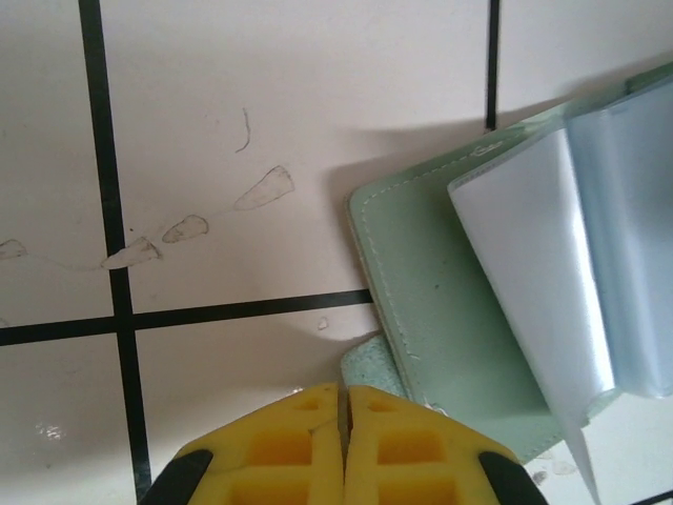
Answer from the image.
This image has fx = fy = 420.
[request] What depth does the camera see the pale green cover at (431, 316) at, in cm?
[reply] Approx. 12.0 centimeters
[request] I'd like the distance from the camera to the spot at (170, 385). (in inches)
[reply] Approx. 4.0 inches
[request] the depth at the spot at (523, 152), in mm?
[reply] Approx. 112 millimeters
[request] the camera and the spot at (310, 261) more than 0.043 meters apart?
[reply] Yes
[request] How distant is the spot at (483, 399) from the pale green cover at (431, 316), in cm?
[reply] Approx. 3.4 centimeters
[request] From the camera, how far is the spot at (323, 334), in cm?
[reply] Approx. 11.2 centimeters
